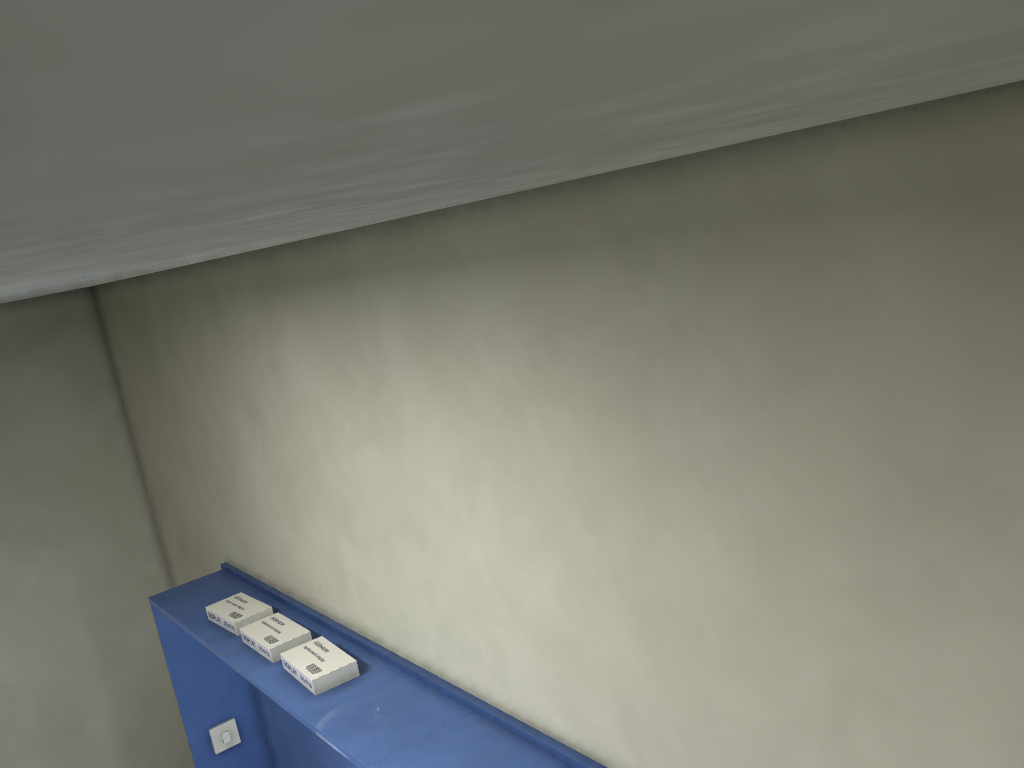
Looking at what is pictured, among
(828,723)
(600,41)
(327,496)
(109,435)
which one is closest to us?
(600,41)

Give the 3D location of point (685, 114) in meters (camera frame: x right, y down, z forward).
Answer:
(0.067, -0.104, 0.368)

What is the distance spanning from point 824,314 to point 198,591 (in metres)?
2.227

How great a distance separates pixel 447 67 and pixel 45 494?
3.508 meters

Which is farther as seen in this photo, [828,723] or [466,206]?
[466,206]

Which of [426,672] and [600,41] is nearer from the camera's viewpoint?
[600,41]

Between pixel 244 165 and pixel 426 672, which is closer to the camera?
pixel 244 165

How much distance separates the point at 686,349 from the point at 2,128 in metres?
1.020

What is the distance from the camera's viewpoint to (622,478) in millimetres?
1265

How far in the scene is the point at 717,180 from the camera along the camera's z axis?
1.009 metres

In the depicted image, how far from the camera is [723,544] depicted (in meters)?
1.145

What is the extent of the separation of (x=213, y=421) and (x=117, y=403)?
3.136 feet

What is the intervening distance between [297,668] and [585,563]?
89.3cm

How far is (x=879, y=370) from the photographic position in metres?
0.913

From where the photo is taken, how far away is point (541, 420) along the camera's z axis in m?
1.379

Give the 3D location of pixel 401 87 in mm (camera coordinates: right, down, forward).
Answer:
(-18, -49, 159)

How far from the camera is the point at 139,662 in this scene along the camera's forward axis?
11.324 feet

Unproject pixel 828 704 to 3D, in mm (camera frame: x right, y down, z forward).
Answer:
(356, 361, 1076)

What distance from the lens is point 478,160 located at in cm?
40.3

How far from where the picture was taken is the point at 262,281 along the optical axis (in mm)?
2080

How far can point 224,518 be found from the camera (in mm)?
2772

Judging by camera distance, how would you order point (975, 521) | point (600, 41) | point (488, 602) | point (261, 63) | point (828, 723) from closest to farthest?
point (261, 63) → point (600, 41) → point (975, 521) → point (828, 723) → point (488, 602)

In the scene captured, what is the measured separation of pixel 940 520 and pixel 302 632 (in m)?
1.613
